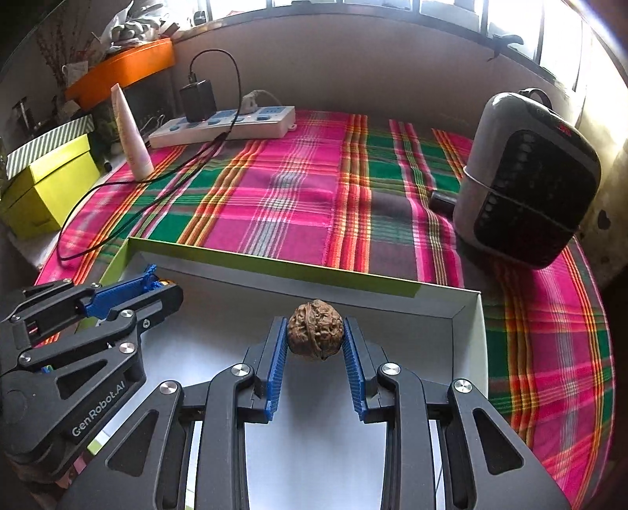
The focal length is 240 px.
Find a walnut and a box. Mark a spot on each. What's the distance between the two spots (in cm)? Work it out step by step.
Walnut: pixel (314, 326), depth ~ 10.6 cm
Box: pixel (314, 443), depth ~ 10.0 cm
Difference across the image ~ 6.6 cm
Depth difference = 10.6 - 10.0 = 0.6 cm
Distance = sqrt(difference across the image**2 + depth difference**2) = sqrt(6.6**2 + 0.6**2) = 6.6 cm
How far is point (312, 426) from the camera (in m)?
0.106
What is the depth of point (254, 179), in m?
0.231
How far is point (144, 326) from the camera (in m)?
0.099
